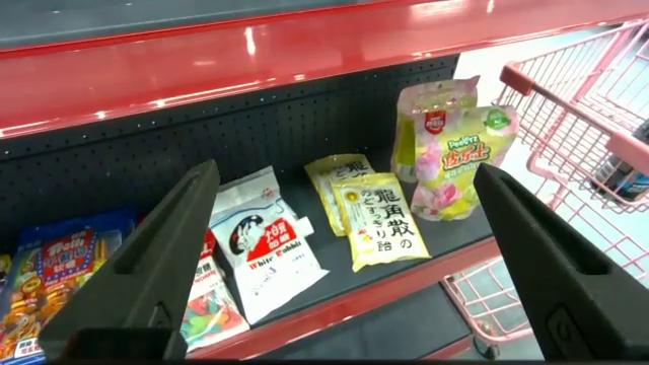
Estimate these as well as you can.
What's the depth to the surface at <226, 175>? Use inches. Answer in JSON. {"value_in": 24.7}
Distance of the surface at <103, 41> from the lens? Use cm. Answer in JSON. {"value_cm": 17.0}
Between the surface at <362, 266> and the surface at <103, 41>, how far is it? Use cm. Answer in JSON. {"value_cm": 44.5}
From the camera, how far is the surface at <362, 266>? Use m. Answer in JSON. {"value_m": 0.526}
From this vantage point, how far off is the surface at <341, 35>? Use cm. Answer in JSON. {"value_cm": 20.8}
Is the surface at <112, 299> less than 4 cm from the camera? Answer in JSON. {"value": false}
